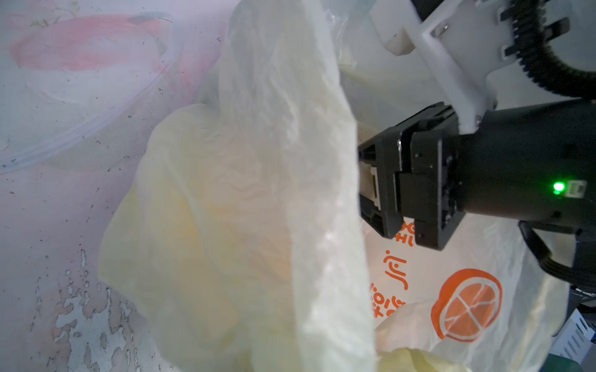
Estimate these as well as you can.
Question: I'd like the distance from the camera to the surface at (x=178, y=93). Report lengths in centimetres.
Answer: ~26.3cm

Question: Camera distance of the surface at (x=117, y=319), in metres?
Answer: ~0.203m

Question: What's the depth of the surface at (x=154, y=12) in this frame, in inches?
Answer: ~11.1in

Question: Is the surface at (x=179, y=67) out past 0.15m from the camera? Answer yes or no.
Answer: Yes

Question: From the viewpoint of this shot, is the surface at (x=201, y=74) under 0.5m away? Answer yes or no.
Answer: Yes

